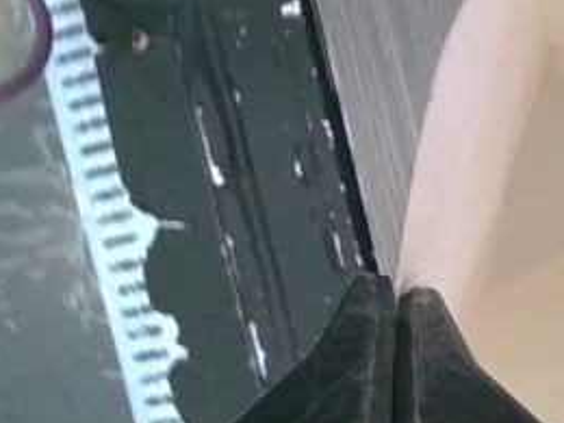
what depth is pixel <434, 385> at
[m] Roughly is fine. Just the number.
0.10
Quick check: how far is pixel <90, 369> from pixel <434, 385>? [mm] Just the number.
389
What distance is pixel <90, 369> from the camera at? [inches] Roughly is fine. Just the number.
18
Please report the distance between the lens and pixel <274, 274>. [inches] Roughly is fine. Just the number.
17
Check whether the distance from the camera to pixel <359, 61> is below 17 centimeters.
No
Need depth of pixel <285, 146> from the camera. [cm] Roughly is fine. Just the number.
42
